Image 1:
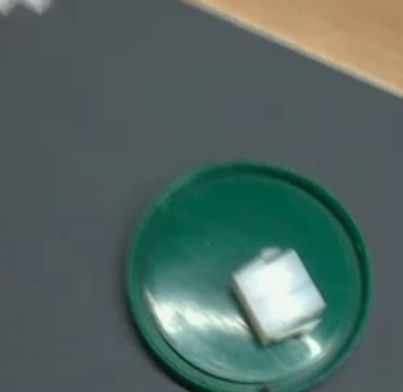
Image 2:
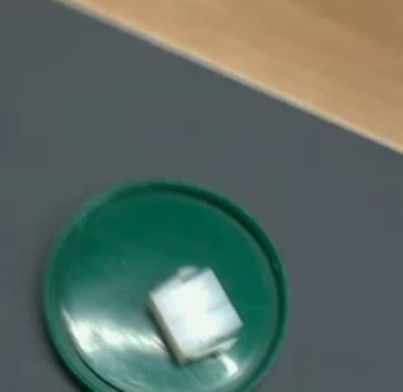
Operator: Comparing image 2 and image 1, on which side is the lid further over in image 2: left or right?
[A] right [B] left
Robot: B
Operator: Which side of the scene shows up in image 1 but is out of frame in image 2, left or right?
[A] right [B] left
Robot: B
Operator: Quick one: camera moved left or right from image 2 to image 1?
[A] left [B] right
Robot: A
